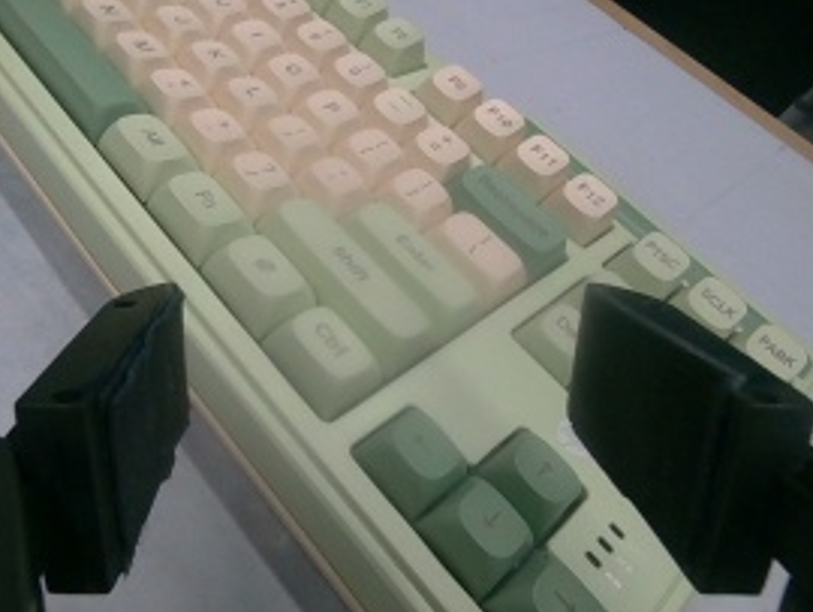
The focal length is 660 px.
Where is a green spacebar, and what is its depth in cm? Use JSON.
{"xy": [76, 73], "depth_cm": 17.1}
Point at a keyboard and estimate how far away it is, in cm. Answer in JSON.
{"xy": [278, 164], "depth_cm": 17.1}
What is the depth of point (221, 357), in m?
0.141
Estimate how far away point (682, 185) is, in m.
0.303
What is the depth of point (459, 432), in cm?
14.3
